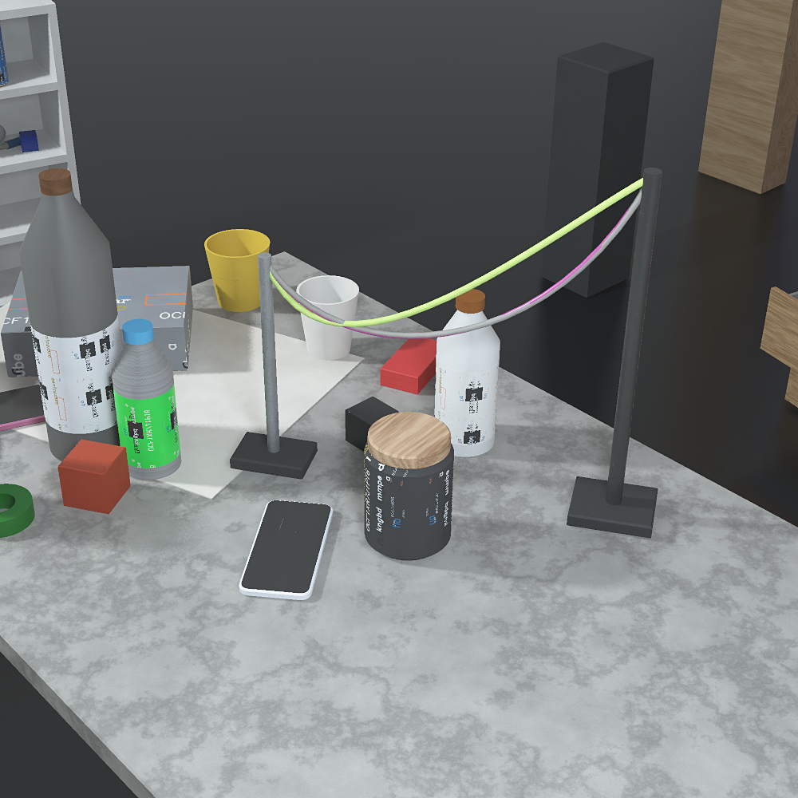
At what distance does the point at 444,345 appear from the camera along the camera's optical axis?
1.385 m

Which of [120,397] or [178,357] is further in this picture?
[178,357]

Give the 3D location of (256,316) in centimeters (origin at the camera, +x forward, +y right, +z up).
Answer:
(169.9, -18.1, 10.5)

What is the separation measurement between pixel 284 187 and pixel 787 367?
1.542m

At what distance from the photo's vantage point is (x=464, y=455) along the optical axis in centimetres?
144.0

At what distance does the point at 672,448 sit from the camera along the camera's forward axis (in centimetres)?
273.3

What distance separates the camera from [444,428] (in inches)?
49.77

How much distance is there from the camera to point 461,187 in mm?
3839

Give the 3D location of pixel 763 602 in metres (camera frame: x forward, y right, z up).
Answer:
(1.246, 0.339, -0.189)

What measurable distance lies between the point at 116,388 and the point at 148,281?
1.066 ft

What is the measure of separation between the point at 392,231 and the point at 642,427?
1073mm

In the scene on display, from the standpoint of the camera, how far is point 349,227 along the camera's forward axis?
3.602 meters

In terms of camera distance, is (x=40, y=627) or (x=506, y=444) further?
(x=506, y=444)

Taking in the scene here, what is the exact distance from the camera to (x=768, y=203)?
376.7 centimetres

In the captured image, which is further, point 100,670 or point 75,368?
point 75,368

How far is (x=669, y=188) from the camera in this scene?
3.844m

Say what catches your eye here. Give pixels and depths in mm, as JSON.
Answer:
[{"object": "phone", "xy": [286, 551], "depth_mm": 1290}, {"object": "cup", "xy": [236, 267], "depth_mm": 1663}]

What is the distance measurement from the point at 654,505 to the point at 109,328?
578 mm
